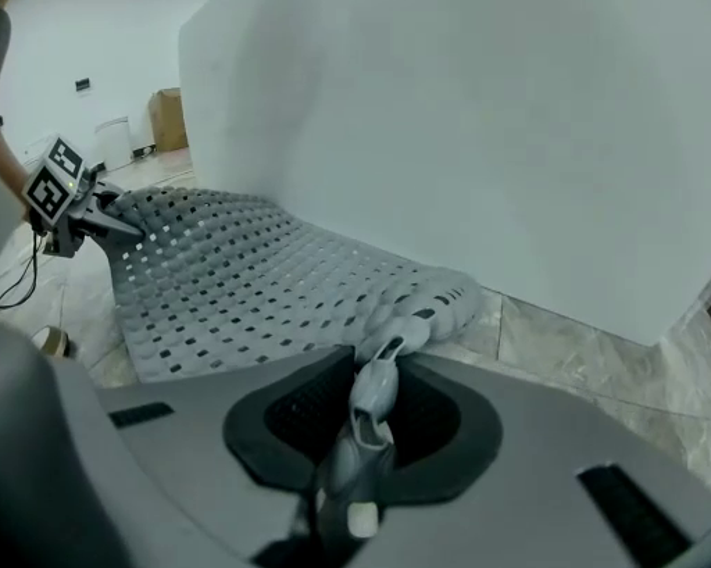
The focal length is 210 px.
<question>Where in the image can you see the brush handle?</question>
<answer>Not found</answer>
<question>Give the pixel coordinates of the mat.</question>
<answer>[225, 267]</answer>
